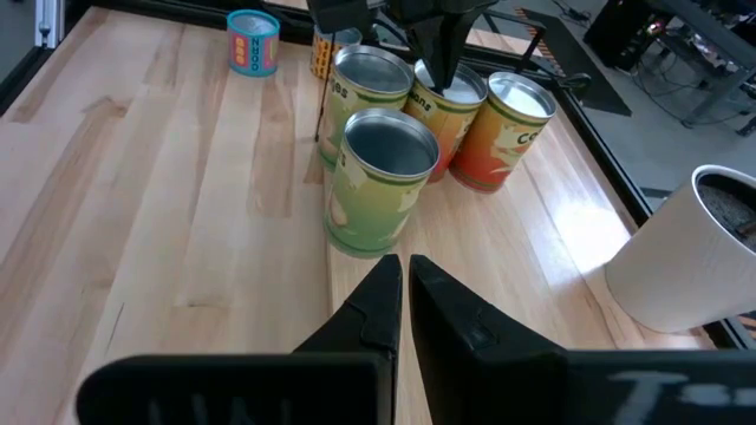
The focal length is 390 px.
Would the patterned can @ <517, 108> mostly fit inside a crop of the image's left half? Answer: no
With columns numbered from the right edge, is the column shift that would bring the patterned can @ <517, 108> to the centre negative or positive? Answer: positive
